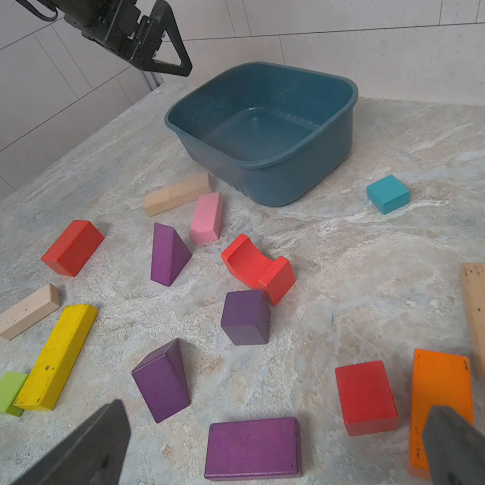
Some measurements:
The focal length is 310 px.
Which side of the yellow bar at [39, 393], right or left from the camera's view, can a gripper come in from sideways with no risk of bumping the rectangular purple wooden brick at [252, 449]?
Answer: Left.
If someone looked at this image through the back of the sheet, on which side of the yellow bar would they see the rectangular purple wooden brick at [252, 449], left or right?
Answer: Left.
